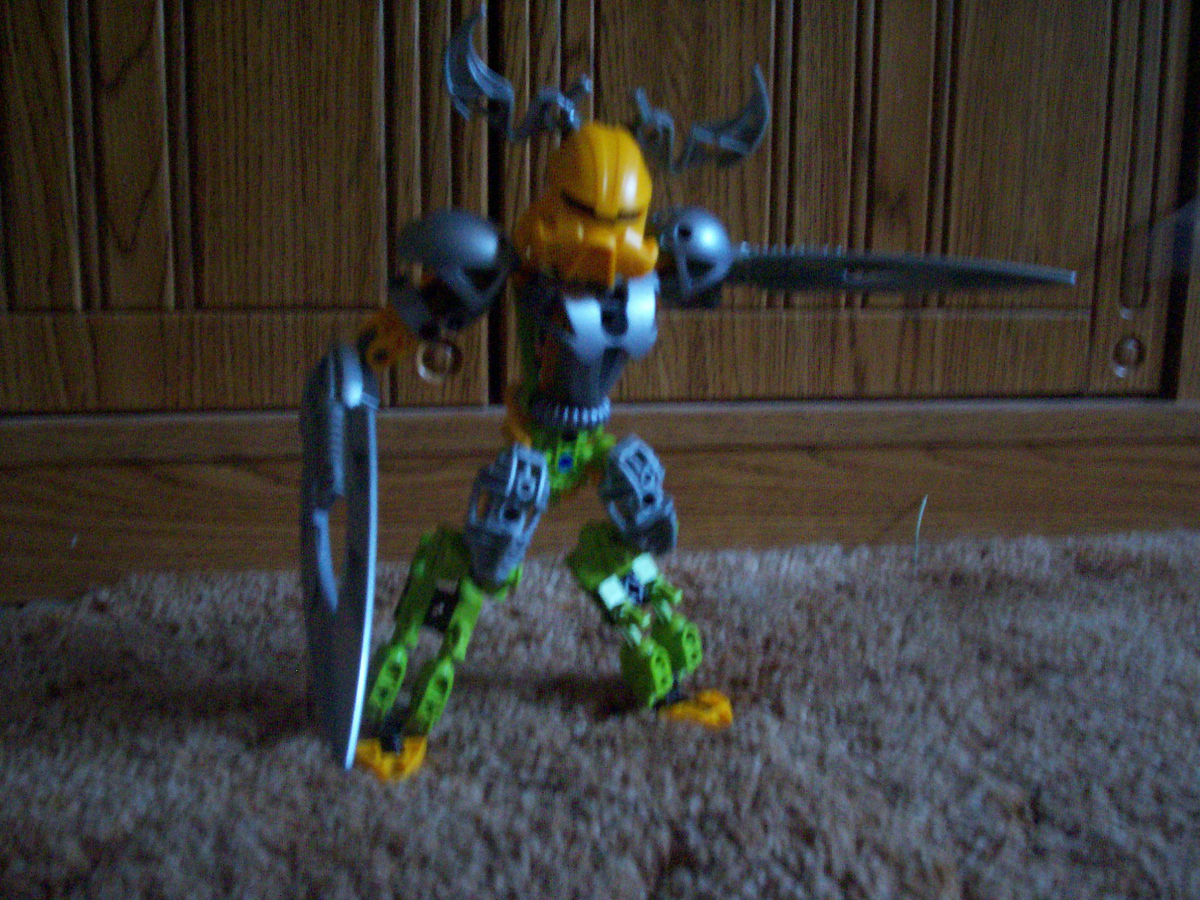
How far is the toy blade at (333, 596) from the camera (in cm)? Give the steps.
Edge pixels: (341, 343), (341, 763)
True size ≈ 12.2 cm
Size in pixels = 763 − 343 = 420 px
Focal length ≈ 1250 px
Distance = focal length × true size / size in pixels = 1250 × 12.2 / 420 = 36.3 cm
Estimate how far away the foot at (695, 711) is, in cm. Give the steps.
Edge pixels: (658, 711), (732, 711)
True size ≈ 2.4 cm
Size in pixels = 732 − 658 = 74 px
Distance = focal length × true size / size in pixels = 1250 × 2.4 / 74 = 40.5 cm
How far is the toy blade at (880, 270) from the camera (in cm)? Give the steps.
Edge pixels: (731, 264), (1072, 283)
True size ≈ 10.2 cm
Size in pixels = √((1072 − 731)² + (283 − 264)²) = 342 px
Distance = focal length × true size / size in pixels = 1250 × 10.2 / 342 = 37.3 cm
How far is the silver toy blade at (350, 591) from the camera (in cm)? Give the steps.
Edge pixels: (344, 342), (344, 766)
True size ≈ 12.2 cm
Size in pixels = 766 − 342 = 424 px
Distance = focal length × true size / size in pixels = 1250 × 12.2 / 424 = 36.0 cm
